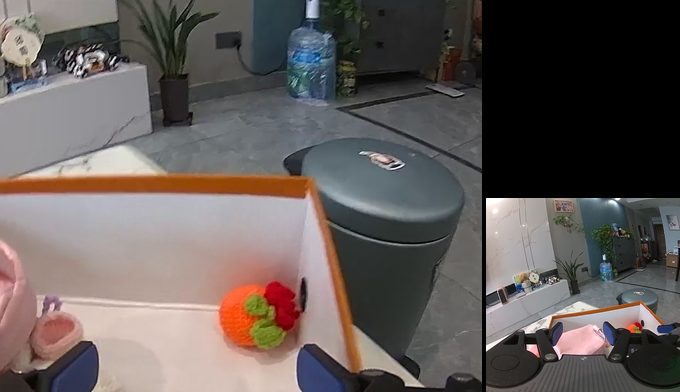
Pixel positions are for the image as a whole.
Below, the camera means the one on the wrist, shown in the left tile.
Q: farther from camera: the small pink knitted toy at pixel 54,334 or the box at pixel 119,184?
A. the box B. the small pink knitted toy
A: A
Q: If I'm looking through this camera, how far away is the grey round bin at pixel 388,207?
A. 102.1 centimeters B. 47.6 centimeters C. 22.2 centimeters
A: B
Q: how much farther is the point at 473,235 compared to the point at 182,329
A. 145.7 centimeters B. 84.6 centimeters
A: B
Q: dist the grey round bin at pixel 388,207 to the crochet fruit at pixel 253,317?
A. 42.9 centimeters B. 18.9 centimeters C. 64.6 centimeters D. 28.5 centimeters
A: D
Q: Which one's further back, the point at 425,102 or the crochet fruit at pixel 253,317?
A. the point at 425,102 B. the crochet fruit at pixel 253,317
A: A
